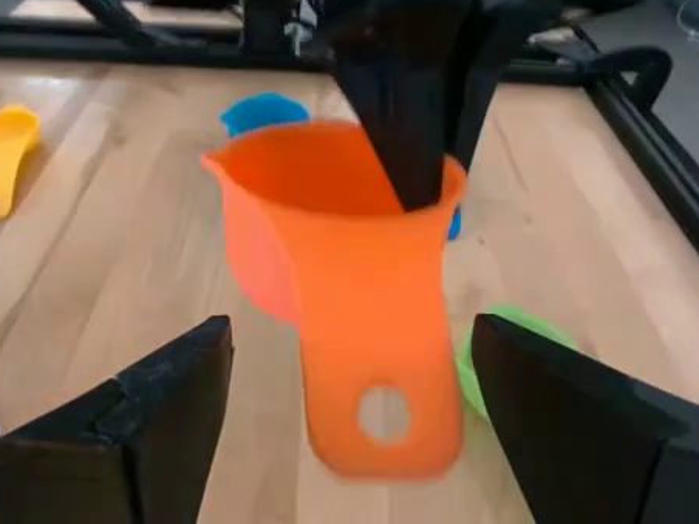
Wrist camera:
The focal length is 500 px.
What is the Euclidean distance from the gripper fingertips to the orange cup near (333,254), in inches? Just the number. -> 1.3
